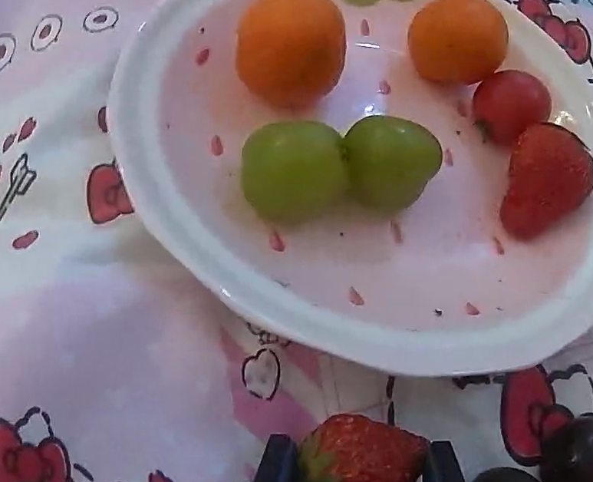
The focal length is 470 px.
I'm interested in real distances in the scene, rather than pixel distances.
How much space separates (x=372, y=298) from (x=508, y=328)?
4.2 cm

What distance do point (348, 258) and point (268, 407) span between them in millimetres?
54

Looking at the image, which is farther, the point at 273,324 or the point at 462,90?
the point at 462,90

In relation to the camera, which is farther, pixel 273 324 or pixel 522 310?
pixel 522 310

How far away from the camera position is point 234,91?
169 millimetres

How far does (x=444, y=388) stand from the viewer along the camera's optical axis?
0.132m

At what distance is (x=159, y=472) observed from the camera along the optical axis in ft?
0.352

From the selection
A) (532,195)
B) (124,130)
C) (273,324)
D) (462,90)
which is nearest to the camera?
(273,324)

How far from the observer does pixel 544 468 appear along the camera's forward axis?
0.119 meters

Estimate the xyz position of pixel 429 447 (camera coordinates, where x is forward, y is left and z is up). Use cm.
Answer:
(10.2, -3.1, -4.9)

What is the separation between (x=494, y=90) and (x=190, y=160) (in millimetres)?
120

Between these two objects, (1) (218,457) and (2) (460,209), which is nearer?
(1) (218,457)

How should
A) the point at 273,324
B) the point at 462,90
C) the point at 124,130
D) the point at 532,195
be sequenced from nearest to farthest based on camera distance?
the point at 273,324 < the point at 124,130 < the point at 532,195 < the point at 462,90

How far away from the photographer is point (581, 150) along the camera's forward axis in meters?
0.153

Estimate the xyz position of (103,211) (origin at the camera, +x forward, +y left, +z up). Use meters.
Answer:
(0.137, 0.059, 0.011)

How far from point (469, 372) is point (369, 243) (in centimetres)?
5.9

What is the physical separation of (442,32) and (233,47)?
8.1cm

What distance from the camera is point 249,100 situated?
0.169m

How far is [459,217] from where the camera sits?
167 mm

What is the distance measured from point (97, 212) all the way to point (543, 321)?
0.462 ft

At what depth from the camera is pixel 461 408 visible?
0.130 meters

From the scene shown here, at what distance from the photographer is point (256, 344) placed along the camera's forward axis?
12.5 cm

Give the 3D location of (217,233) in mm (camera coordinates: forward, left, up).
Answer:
(132, 22, 2)
